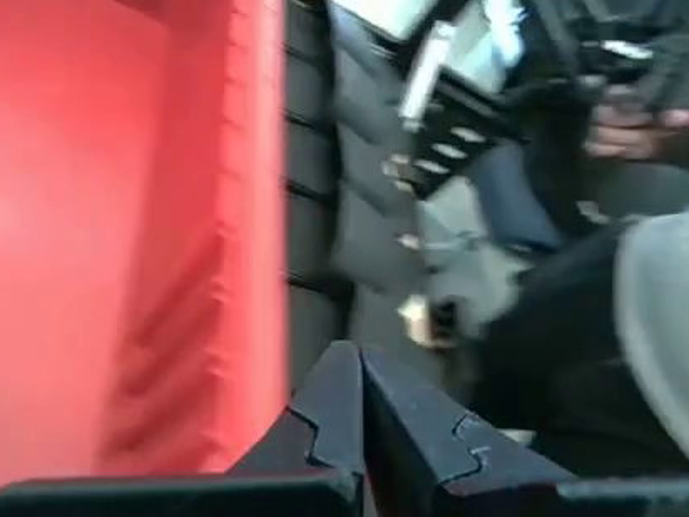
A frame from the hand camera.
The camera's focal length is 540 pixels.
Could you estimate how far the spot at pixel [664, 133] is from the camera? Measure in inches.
Depth: 31.3 in.

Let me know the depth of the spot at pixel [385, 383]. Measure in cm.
Around 8.5 cm.

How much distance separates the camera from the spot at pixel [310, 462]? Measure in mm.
Close to 60 mm.

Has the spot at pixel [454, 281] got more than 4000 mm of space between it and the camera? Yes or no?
no

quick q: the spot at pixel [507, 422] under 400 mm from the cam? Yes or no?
no

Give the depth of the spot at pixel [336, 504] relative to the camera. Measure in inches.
I'd estimate 1.4 in.

